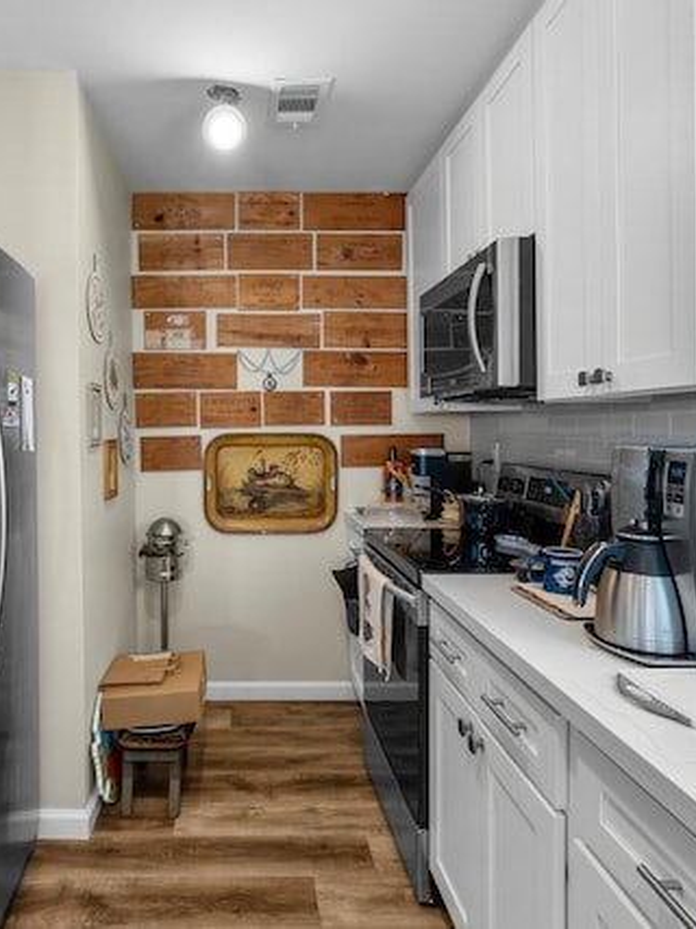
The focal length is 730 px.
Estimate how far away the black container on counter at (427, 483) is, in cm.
338.1
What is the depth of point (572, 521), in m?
2.27
